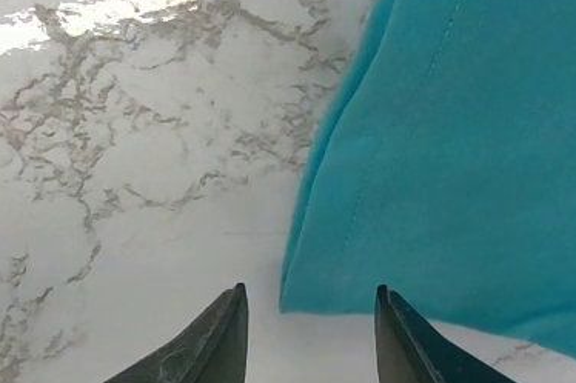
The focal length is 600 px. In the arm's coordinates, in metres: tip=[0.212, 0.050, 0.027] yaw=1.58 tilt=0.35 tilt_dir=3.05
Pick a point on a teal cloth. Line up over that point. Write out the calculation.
Teal cloth: at (562, 148)
Where the gripper would land: (306, 264)
Offset right in the image ≈ 0.064 m
Offset up in the image ≈ 0.034 m
Image right, in the arm's axes = (cos(yaw), sin(yaw)) = (cos(1.58), sin(1.58)) = (-0.009, 1.000)
Image up, in the arm's axes = (-sin(yaw), cos(yaw)) = (-1.000, -0.009)
Move = offset right * image right + offset up * image up = 0.064 * (-0.009, 1.000) + 0.034 * (-1.000, -0.009) = (-0.035, 0.064) m
New position = tip + move = (0.212, 0.050) + (-0.035, 0.064) = (0.177, 0.114) m
Distance to move = sqrt((-0.035)^2 + 0.064^2) = 0.073 m
Lined up before moving (within 0.02 m)? 0.073 >= 0.02, so no
